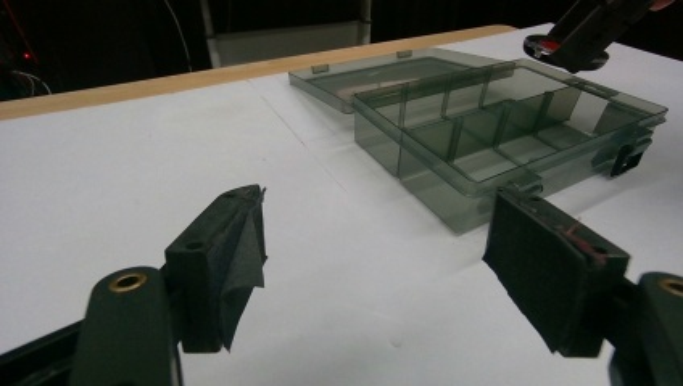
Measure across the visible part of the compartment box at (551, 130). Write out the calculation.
Physical size ≈ 21.3 cm
Edge pixels: (385, 168), (661, 106)
Apparent size = √((661 − 385)² + (168 − 106)²) = 283 px
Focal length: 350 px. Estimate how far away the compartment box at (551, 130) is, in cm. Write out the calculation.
Distance from the camera = focal length × physical size / apparent size = 350 × 21.3 / 283 = 26.3 cm
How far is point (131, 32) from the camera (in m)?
1.338
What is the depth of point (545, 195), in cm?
23.9
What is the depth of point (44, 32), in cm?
133.2
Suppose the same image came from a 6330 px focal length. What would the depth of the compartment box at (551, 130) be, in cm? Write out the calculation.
Distance from the camera = focal length × physical size / apparent size = 6330 × 21.3 / 283 = 476.4 cm
